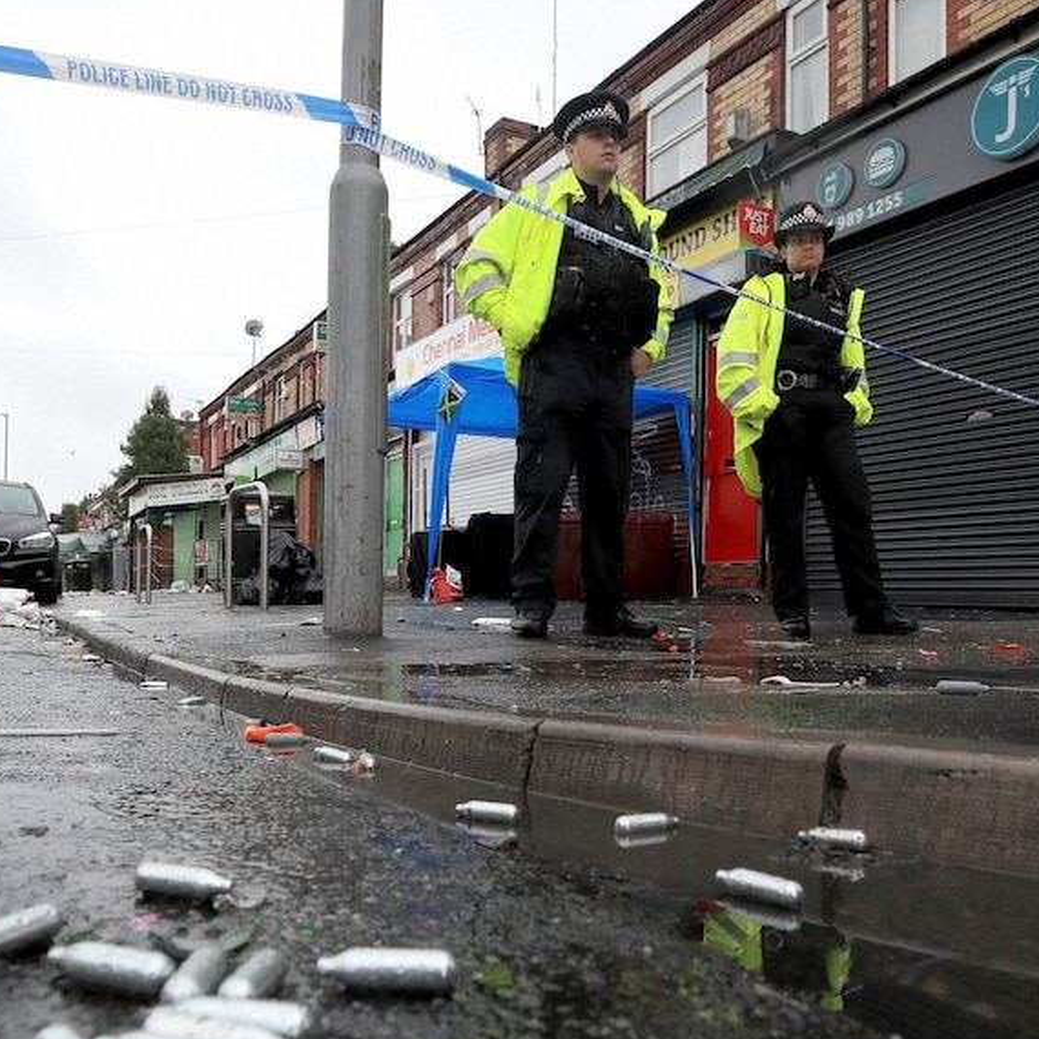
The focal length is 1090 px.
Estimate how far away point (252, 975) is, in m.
1.525
